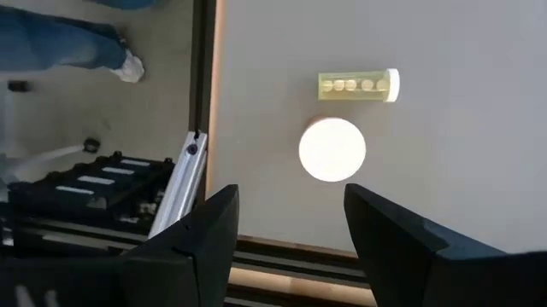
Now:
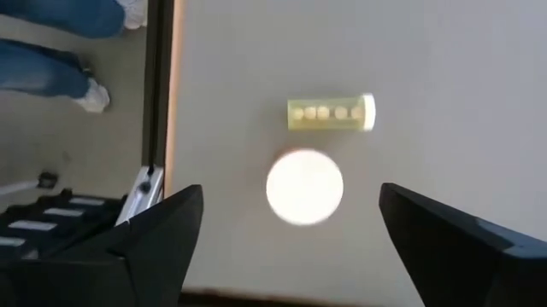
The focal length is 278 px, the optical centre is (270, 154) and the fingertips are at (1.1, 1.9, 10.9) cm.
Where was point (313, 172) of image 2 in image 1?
[340, 138]
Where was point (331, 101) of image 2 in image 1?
[359, 74]
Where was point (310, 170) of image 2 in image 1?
[337, 136]
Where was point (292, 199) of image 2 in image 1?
[322, 160]
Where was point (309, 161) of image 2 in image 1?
[337, 128]
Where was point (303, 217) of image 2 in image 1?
[330, 176]
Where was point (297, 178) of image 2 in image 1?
[326, 142]
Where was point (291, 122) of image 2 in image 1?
[321, 93]
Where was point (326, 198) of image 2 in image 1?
[350, 160]
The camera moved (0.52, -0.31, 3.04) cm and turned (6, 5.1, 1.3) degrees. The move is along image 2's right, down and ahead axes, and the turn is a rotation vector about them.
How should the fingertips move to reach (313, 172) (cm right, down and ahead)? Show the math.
In image 1: (340, 138)
Lens distortion: small
Corrected for the turn = (340, 138) rotated by (-6, -5.1, -1.3) degrees = (314, 166)
Shift in y = 166 − 172 = -6 px, too small to triangulate
Estimated depth ≈ 16.1 cm
Right of the camera = (x − centre x) × depth / focal length = (313 − 270) × 16.1 / 278 = 2.5 cm
Down from the camera = (y − centre y) × depth / focal length = (172 − 154) × 16.1 / 278 = 1.0 cm
From the fingertips = (right, down, depth) − fingertips = (2.5, 1.0, 16.1) − (1.1, 1.9, 10.9) = (1.4, -0.9, 5.2) cm
Is that point where the fingertips would close? no
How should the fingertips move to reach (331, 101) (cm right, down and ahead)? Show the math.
In image 1: (359, 74)
Lens distortion: small
Corrected for the turn = (359, 74) rotated by (-6, -5.1, -1.3) degrees = (329, 105)
Shift in y = 105 − 101 = 4 px, too small to triangulate
Estimated depth ≈ 20.8 cm
Right of the camera = (x − centre x) × depth / focal length = (331 − 270) × 20.8 / 278 = 4.6 cm
Down from the camera = (y − centre y) × depth / focal length = (101 − 154) × 20.8 / 278 = -4.0 cm
From the fingertips = (right, down, depth) − fingertips = (4.6, -4.0, 20.8) − (1.1, 1.9, 10.9) = (3.5, -5.9, 9.9) cm
Is that point where the fingertips would close? no
